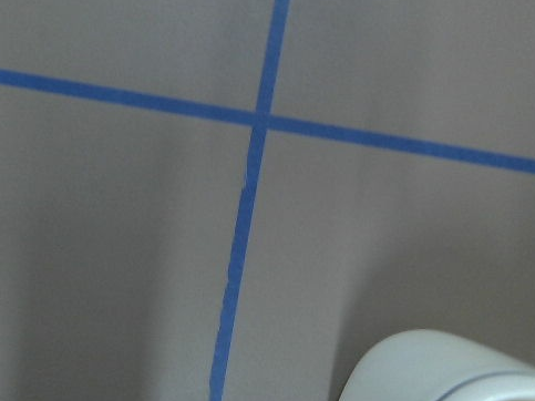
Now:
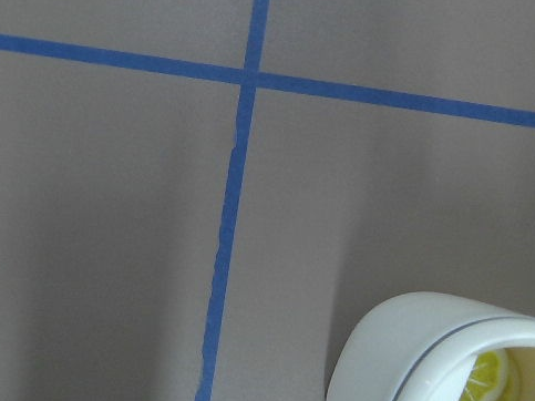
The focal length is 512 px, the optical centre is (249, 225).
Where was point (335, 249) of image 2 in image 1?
[340, 286]
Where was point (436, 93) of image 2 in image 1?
[440, 139]
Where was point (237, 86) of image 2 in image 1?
[248, 128]
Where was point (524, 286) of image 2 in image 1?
[519, 324]
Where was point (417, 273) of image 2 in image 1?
[418, 310]
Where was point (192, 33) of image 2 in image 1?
[207, 76]
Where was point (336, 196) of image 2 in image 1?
[342, 235]
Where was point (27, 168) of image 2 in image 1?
[43, 203]
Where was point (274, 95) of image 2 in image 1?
[285, 137]
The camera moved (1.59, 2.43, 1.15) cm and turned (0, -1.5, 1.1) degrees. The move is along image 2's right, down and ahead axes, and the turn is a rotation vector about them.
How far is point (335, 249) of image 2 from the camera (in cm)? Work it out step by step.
In image 1: (340, 286)
Lens distortion: small
Corrected for the turn = (340, 286) rotated by (0, 1.5, -1.1) degrees = (355, 284)
Shift in y = 284 − 249 = 35 px
Pixels from centre = 284 − 225 = 59 px
Depth = (focal length × move down − pixels from centre × move ahead) ÷ shift = (512 × 2.43 − 59 × 1.15) ÷ 35 = (1244.16 − 67.85) ÷ 35 = 1176.31 ÷ 35 = 33.6 cm
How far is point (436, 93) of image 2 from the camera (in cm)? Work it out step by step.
In image 1: (440, 139)
Lens distortion: small
Corrected for the turn = (440, 139) rotated by (0, 1.5, -1.1) degrees = (454, 134)
Shift in y = 134 − 93 = 41 px
Pixels from centre = 134 − 225 = -91 px
Depth = (focal length × move down − pixels from centre × move ahead) ÷ shift = (512 × 2.43 − (-91) × 1.15) ÷ 41 = (1244.16 − (-104.65)) ÷ 41 = 1348.81 ÷ 41 = 32.9 cm
